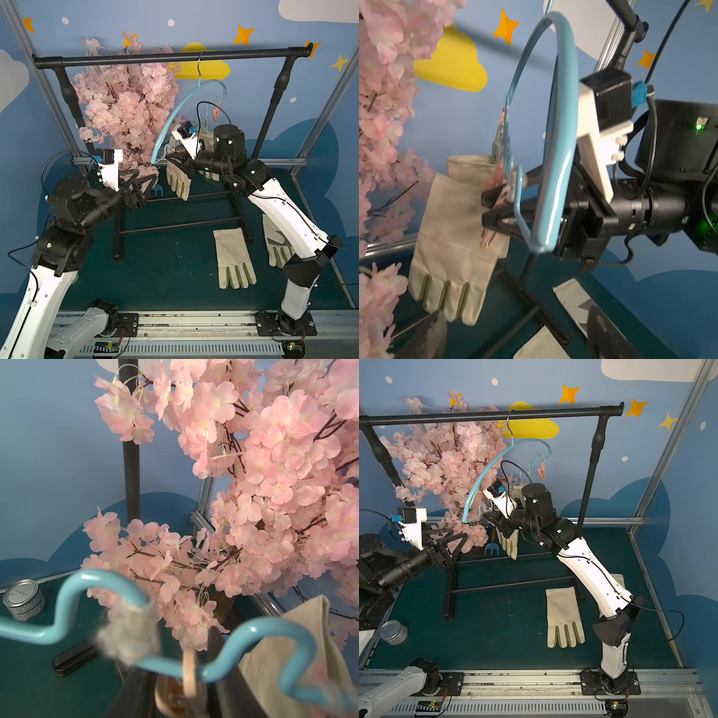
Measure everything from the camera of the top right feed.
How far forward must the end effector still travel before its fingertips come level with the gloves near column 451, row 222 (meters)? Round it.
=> 0.14 meters forward.
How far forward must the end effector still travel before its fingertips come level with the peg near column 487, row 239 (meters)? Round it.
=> 0.10 meters forward.
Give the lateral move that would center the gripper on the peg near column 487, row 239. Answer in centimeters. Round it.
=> 3 centimeters left or so.
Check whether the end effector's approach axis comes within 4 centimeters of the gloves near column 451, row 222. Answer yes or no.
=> no
